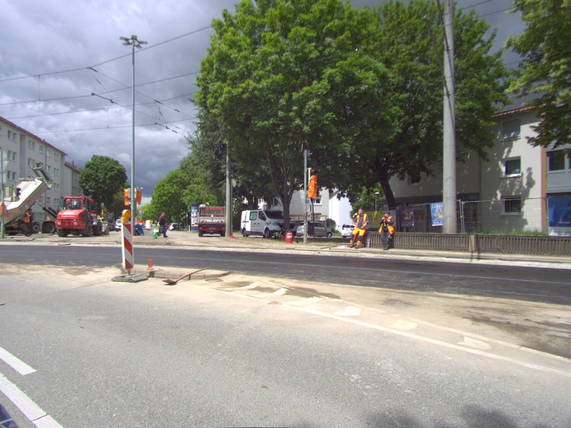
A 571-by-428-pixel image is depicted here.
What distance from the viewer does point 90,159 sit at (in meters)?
70.5

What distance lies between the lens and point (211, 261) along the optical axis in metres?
10.8

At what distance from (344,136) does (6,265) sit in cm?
1415

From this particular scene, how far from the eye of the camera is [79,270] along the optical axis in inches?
354

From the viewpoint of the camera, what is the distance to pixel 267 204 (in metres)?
45.6

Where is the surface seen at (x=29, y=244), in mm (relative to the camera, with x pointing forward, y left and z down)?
(17219, 13029, 1511)

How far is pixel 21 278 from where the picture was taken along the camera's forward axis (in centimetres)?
792

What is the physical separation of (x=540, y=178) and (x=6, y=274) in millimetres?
28882

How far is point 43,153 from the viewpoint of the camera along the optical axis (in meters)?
58.0

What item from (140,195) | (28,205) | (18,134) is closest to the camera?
(140,195)

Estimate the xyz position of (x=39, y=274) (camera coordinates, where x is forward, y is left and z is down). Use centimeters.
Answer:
(842, 610, 146)

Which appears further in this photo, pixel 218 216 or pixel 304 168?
pixel 218 216

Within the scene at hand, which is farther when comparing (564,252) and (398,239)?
(398,239)

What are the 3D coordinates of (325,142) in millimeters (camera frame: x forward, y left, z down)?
(16984, -1865, -3304)

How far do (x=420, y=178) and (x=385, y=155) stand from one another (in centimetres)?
327

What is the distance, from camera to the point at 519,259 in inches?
438

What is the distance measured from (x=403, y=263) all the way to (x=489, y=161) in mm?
15638

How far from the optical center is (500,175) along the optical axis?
2662 centimetres

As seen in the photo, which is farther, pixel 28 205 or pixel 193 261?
pixel 28 205

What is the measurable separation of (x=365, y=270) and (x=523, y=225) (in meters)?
21.8

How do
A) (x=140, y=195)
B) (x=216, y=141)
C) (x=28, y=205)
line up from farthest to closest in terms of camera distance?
1. (x=216, y=141)
2. (x=28, y=205)
3. (x=140, y=195)

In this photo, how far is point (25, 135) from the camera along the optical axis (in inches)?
2009

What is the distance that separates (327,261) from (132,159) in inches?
635
